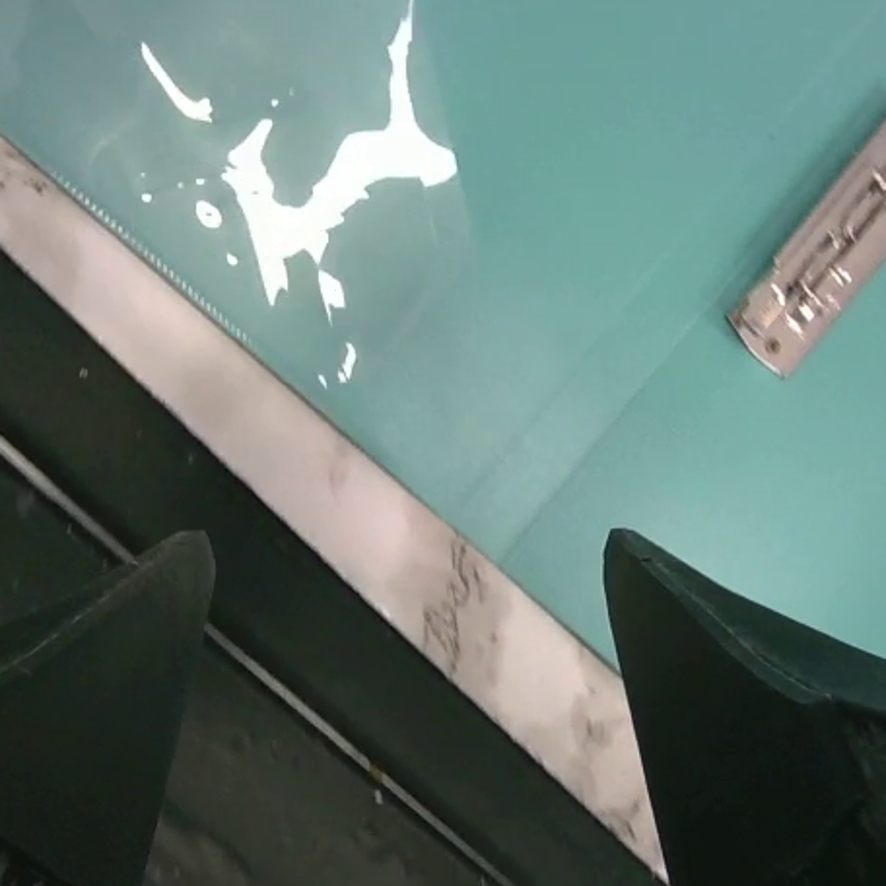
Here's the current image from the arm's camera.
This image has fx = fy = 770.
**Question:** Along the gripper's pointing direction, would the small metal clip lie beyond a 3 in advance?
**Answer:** Yes.

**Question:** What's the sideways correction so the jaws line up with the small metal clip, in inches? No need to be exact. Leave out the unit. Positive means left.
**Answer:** -5

